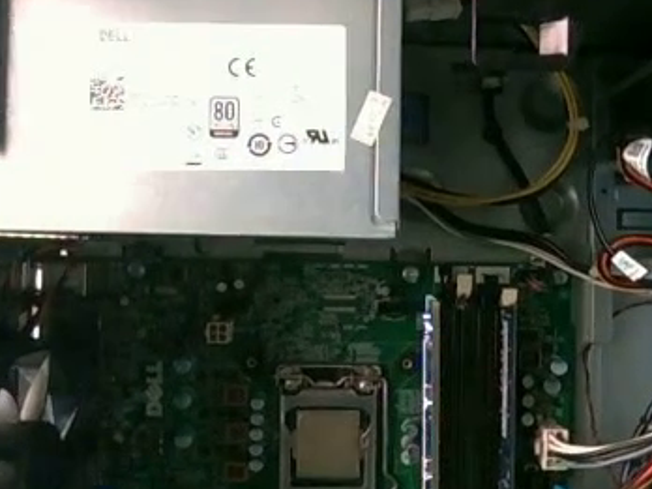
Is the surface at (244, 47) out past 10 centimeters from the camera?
Yes
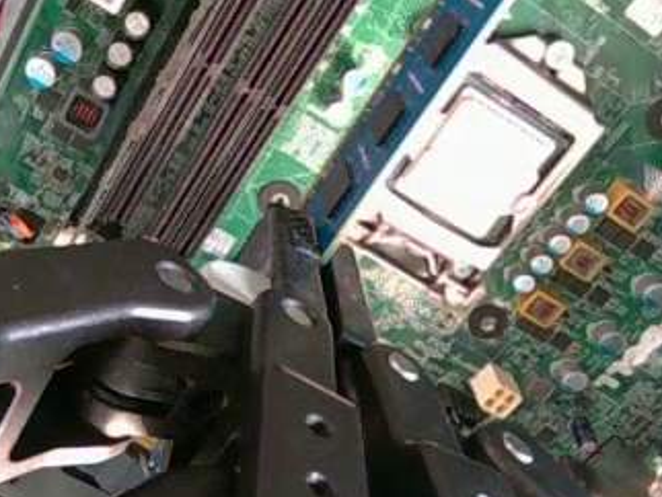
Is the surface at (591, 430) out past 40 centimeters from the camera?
No
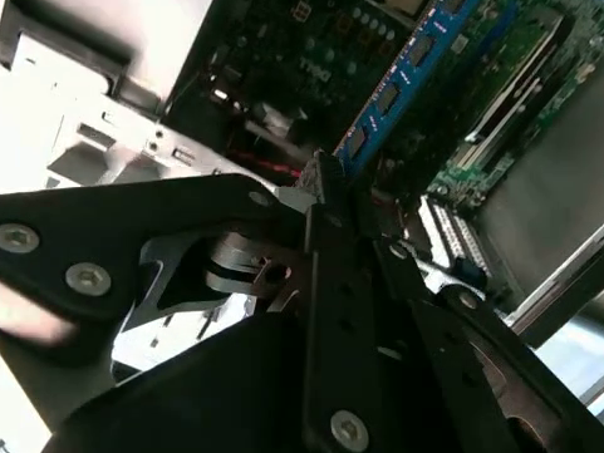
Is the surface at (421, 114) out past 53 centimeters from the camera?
No
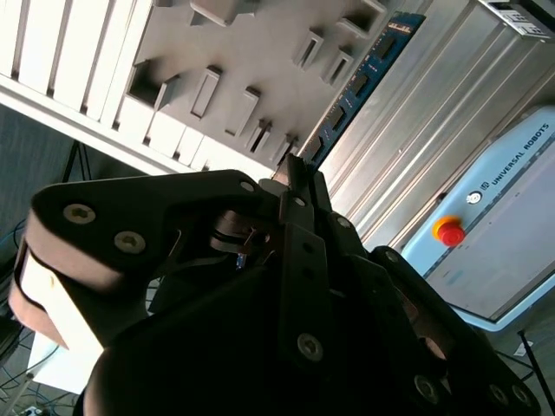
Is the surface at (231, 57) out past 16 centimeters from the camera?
Yes
